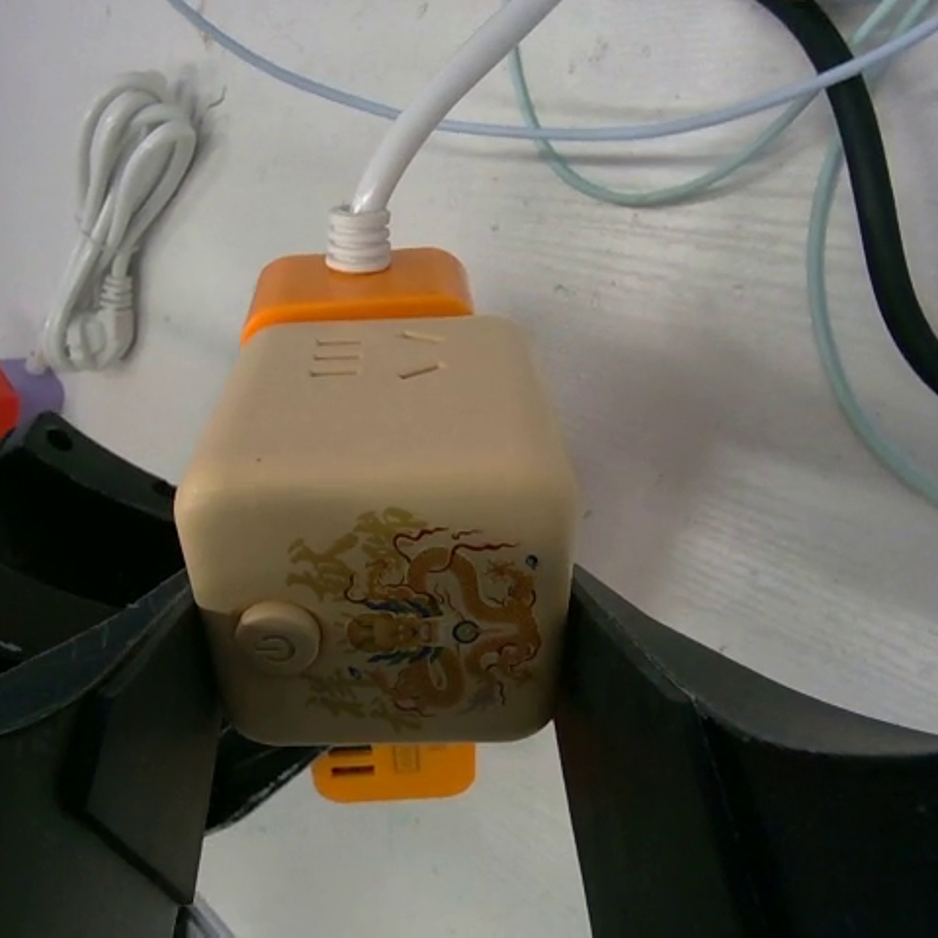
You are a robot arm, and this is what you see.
**Question:** Please say distance from gripper finger tip until the beige cube plug located at (378, 512). Answer in meters. Just the number.
**Answer:** 0.047

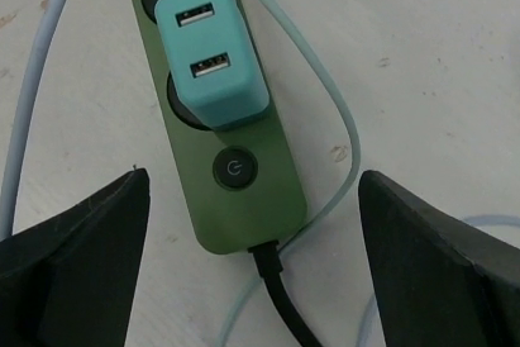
**Question:** Please say distance from gripper finger tip until the dark-green power strip located at (232, 219). Answer in meters. Just the number.
**Answer:** 0.048

